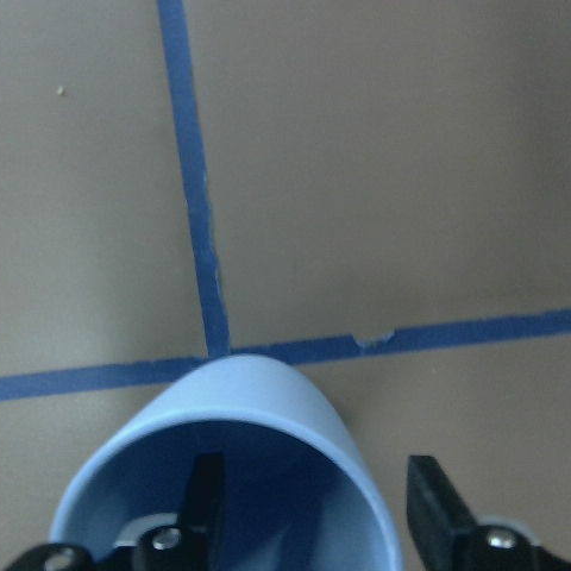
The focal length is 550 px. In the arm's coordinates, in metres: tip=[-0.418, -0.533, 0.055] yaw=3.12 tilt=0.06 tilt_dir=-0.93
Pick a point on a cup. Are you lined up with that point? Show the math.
Cup: at (232, 470)
Going straight down, the gripper lands at: (308, 418)
Offset right in the picture ≈ -0.032 m
Offset up in the picture ≈ -0.021 m
Picture right, in the arm's axes = (cos(yaw), sin(yaw)) = (cos(3.12), sin(3.12)) = (-1.000, 0.022)
Picture up, in the arm's axes = (-sin(yaw), cos(yaw)) = (-0.022, -1.000)
Move = offset right × picture right + offset up × picture up = -0.032 × (-1.000, 0.022) + (-0.021) × (-0.022, -1.000) = (0.032, 0.020) m
New position = tip + move = (-0.418, -0.533) + (0.032, 0.020) = (-0.386, -0.513) m
Length of the move = √(0.032² + 0.020²) = 0.038 m
Lined up (within 0.02 m)? 0.038 ≥ 0.02, so no
